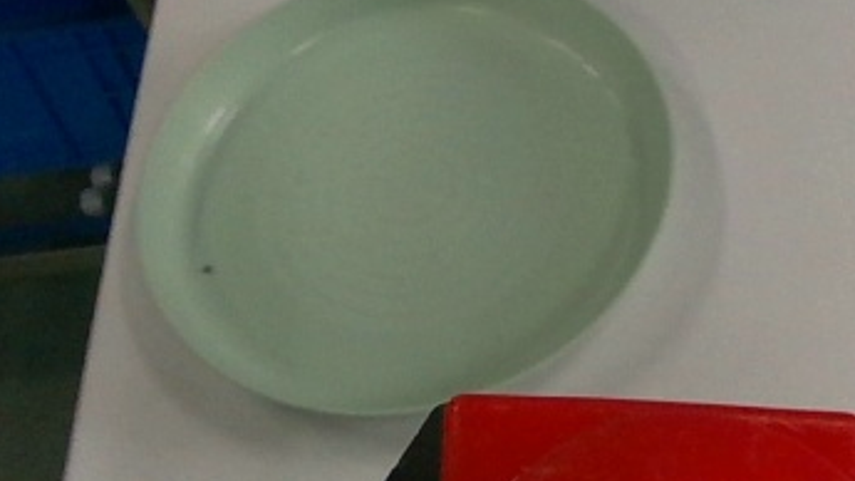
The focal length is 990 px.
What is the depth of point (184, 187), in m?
0.348
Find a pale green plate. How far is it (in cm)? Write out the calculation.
Position in the image: (405, 187)
Opposite edges: (146, 272), (663, 100)
Apparent size = sqrt((663 - 146)^2 + (272 - 100)^2) = 545 px
Physical size: about 18.3 cm
Depth = focal length * physical size / apparent size = 990 * 18.3 / 545 = 33.2 cm
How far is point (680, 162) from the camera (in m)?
0.342
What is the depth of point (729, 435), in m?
0.065
